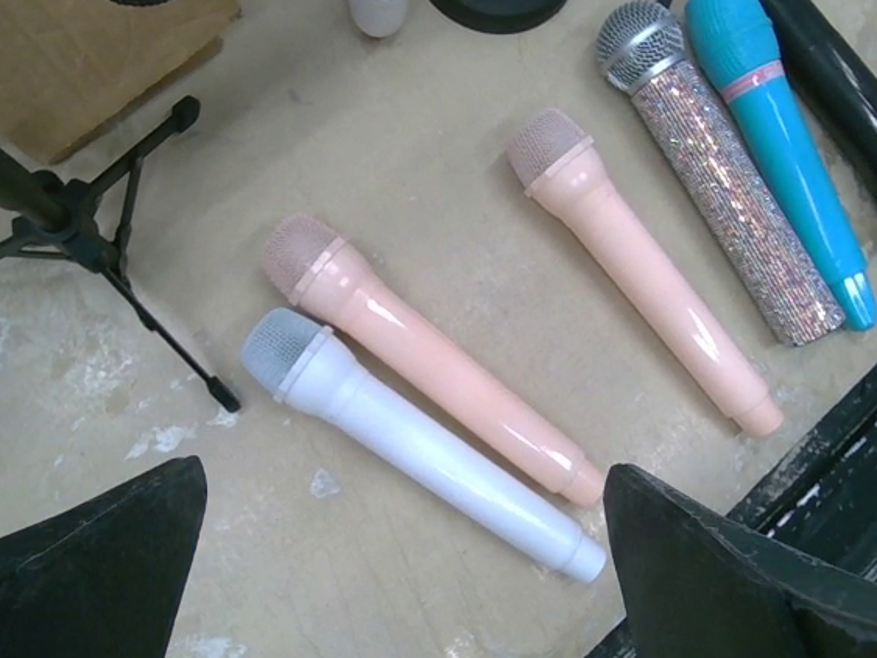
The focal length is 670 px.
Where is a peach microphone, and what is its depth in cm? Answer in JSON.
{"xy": [550, 152], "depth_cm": 37.7}
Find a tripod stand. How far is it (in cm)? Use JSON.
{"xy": [55, 226], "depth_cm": 29.8}
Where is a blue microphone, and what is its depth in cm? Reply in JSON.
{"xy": [732, 35], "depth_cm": 40.5}
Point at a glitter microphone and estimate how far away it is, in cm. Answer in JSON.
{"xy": [645, 66], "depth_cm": 39.6}
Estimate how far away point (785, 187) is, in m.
0.416
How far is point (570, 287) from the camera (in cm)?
41.9
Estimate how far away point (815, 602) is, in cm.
7.3
